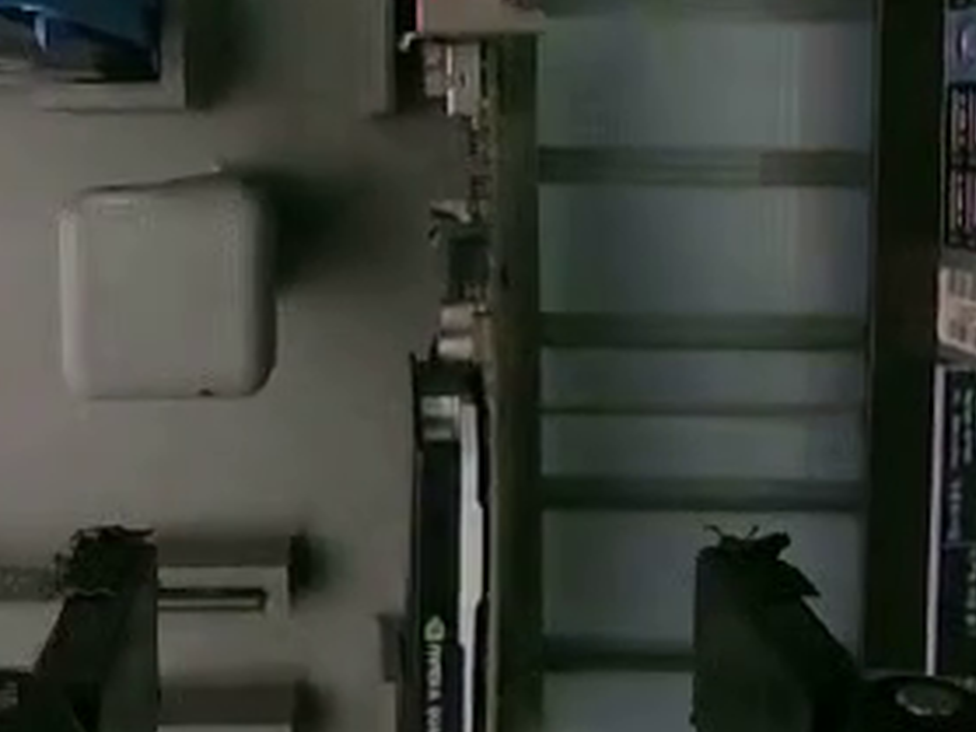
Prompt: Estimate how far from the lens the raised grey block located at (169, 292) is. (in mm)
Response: 188 mm.

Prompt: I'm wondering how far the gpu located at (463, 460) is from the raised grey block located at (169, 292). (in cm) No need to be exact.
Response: 9 cm.

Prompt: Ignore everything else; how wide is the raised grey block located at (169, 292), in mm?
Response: 29 mm.

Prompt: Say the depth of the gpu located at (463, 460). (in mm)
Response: 252 mm.

